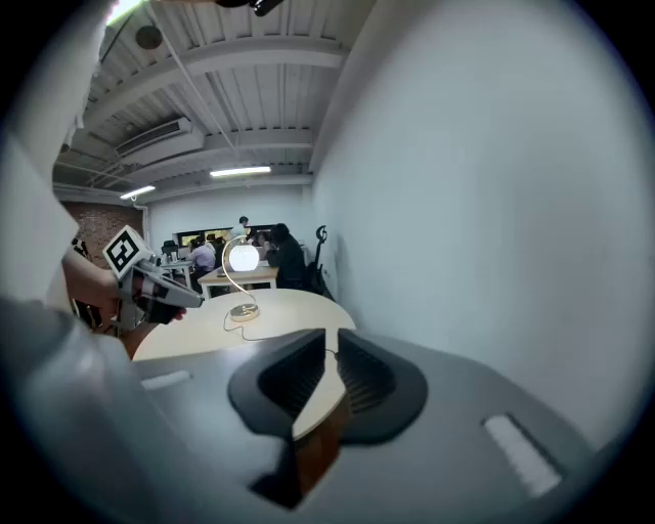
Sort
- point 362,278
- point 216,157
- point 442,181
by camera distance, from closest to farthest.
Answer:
point 442,181 < point 362,278 < point 216,157

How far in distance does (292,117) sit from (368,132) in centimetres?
183.8

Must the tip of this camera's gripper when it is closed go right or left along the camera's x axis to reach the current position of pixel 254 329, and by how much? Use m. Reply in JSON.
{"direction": "left", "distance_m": 0.322}

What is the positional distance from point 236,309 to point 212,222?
3.912 m

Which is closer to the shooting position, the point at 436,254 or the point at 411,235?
the point at 436,254

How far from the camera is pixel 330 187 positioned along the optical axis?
2.031 m

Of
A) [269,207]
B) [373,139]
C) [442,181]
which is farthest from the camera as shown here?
[269,207]

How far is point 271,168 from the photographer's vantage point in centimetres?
348.7

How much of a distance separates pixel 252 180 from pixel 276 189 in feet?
2.375

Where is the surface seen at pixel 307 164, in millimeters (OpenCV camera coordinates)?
(-564, -2287, 3593)

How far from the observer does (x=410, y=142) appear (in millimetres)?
587

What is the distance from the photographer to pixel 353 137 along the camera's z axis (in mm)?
1160

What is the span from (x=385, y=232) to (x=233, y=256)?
81.6 cm

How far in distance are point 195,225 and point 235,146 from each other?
2593mm

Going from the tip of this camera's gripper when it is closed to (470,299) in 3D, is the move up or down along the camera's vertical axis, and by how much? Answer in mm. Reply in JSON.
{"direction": "down", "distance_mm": 100}

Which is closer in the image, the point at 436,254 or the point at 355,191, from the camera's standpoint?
the point at 436,254

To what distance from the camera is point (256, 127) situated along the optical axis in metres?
2.017

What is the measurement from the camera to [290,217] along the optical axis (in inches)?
153.77

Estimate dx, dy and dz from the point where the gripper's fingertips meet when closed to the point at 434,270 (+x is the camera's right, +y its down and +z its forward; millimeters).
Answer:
(437, 16, 453)

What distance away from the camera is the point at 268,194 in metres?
3.696

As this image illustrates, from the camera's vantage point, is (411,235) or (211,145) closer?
(411,235)

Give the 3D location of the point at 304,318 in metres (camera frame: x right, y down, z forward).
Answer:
(-0.118, 0.305, 0.686)

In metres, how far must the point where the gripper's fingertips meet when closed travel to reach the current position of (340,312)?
0.671

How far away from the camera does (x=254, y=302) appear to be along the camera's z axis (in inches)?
33.55

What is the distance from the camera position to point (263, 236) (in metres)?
2.282

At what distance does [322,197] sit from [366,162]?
60.74 inches

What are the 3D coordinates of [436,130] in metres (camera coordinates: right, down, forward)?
(0.424, -0.490, 0.438)
